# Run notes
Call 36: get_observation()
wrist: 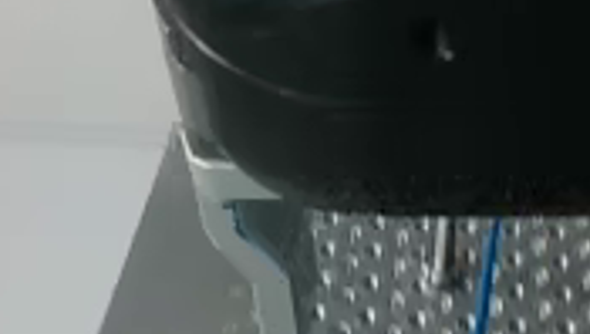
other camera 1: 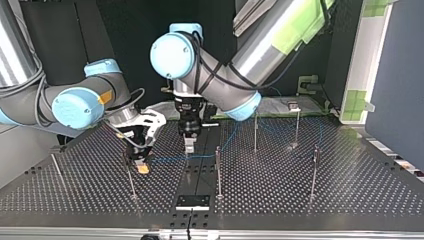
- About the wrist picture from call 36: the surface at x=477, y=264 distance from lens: 0.429m
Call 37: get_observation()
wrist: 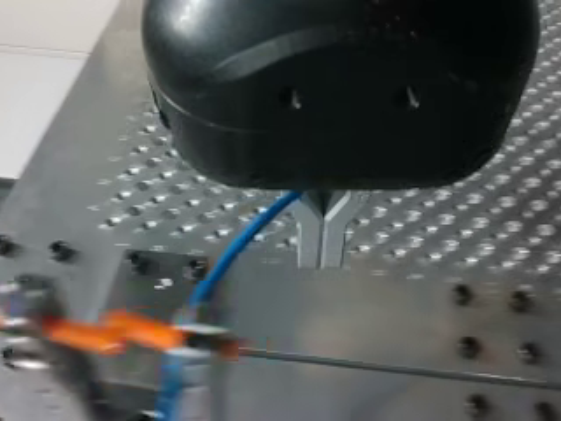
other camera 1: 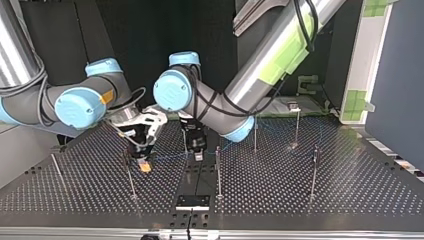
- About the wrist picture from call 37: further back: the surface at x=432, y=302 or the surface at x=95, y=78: the surface at x=95, y=78
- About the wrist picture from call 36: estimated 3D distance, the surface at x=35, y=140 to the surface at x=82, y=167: 0.108m
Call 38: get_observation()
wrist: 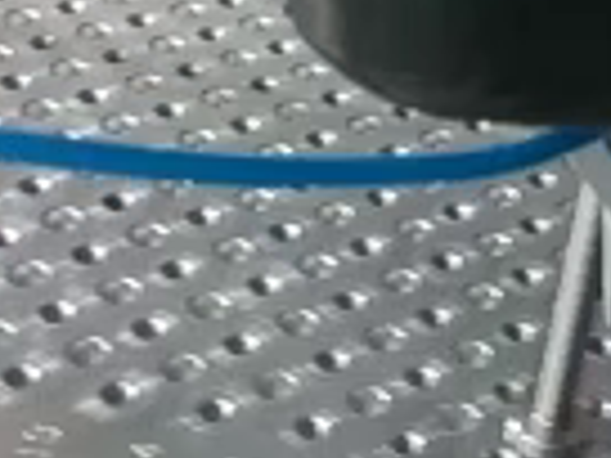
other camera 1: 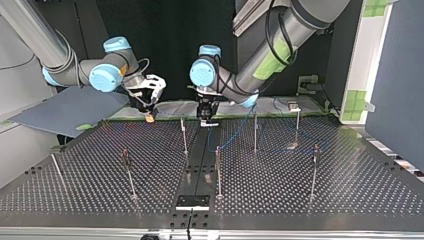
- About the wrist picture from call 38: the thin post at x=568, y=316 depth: 0.265m
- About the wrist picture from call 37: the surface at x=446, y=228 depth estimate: 0.314m
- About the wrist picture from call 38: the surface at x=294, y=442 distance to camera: 0.287m
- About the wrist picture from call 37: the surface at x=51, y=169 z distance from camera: 0.322m
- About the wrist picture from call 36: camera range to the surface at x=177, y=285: 0.425m
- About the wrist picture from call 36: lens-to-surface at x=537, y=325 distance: 0.398m
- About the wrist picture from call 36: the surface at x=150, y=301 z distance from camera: 0.418m
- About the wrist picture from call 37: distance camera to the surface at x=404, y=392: 0.246m
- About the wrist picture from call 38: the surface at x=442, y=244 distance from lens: 0.337m
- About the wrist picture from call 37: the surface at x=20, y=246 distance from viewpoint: 0.283m
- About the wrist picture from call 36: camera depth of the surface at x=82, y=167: 1.630m
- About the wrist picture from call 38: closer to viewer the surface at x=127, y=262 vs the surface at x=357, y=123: the surface at x=127, y=262
